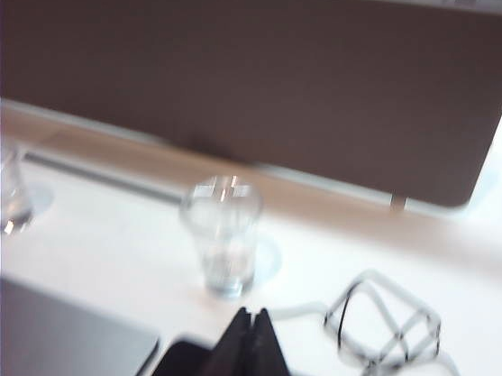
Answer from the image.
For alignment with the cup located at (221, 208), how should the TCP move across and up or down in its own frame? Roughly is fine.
left by 0.08 metres, down by 0.20 metres
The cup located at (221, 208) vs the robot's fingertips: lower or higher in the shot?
higher
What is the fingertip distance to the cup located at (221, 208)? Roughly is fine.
0.38 metres
